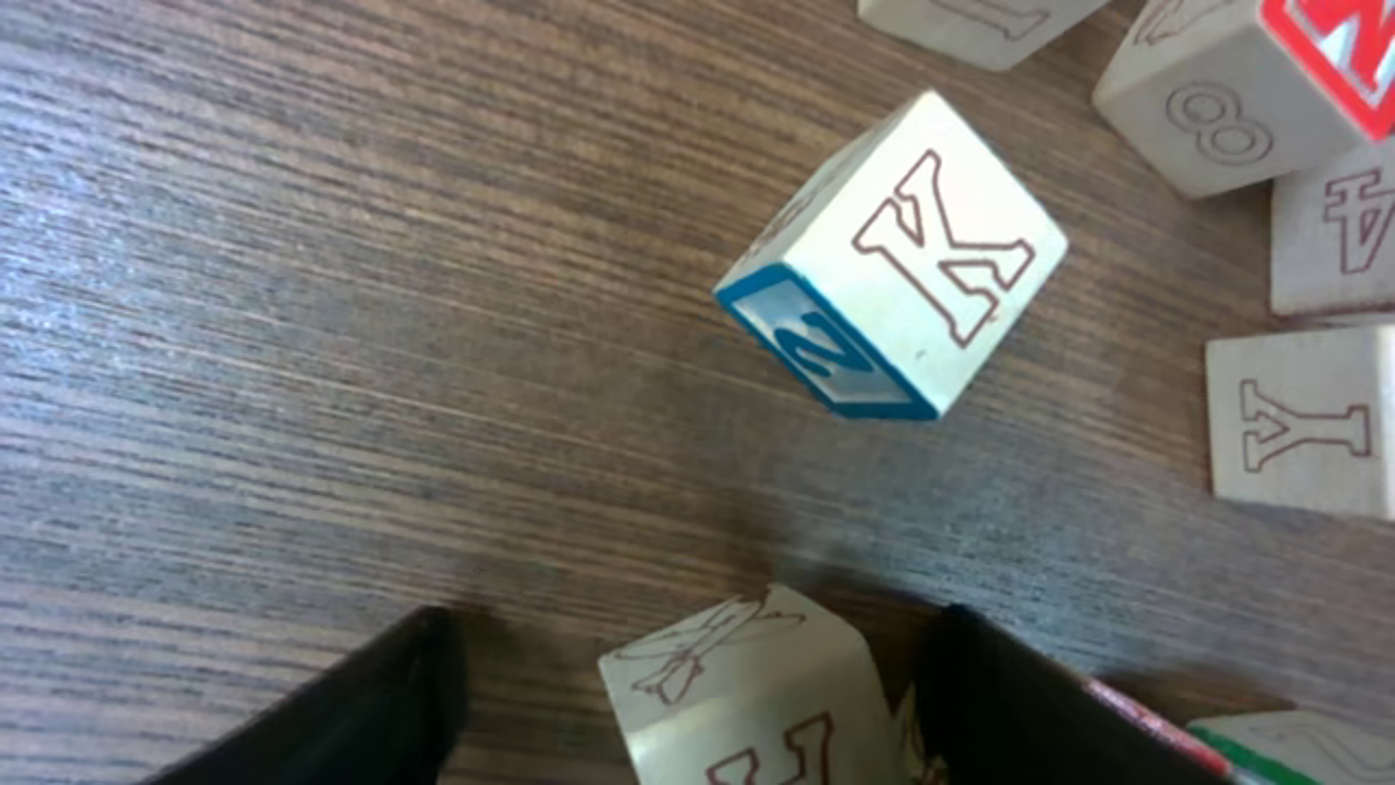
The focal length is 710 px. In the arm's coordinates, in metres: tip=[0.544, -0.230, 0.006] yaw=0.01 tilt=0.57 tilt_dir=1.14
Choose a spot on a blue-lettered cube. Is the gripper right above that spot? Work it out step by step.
Blue-lettered cube: at (894, 271)
Going straight down, the gripper lands at: (692, 644)
Offset right in the picture ~ 0.020 m
Offset up in the picture ~ 0.049 m
Picture right, in the arm's axes = (cos(yaw), sin(yaw)) = (cos(0.01), sin(0.01)) = (1.000, 0.010)
Picture up, in the arm's axes = (-sin(yaw), cos(yaw)) = (-0.010, 1.000)
Move = offset right * picture right + offset up * picture up = 0.020 * (1.000, 0.010) + 0.049 * (-0.010, 1.000) = (0.020, 0.049) m
New position = tip + move = (0.544, -0.230) + (0.020, 0.049) = (0.564, -0.181) m
Length of the move = sqrt(0.020**2 + 0.049**2) = 0.053 m
Lined up (within 0.02 m)? 0.053 >= 0.02, so no
